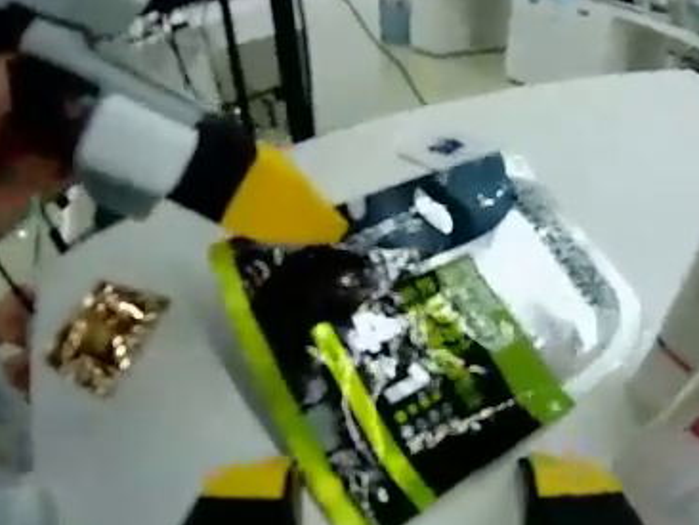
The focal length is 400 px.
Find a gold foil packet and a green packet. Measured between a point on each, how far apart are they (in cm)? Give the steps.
Gold foil packet: pixel (96, 346), depth ~ 15.4 cm
Green packet: pixel (398, 384), depth ~ 13.0 cm
Difference across the image ~ 15.2 cm
Depth difference = 15.4 - 13.0 = 2.4 cm
Total distance = sqrt(difference across the image**2 + depth difference**2) = sqrt(15.2**2 + 2.4**2) = 15.4 cm
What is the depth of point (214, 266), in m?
0.138
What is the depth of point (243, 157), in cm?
10.4
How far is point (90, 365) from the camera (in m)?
0.146
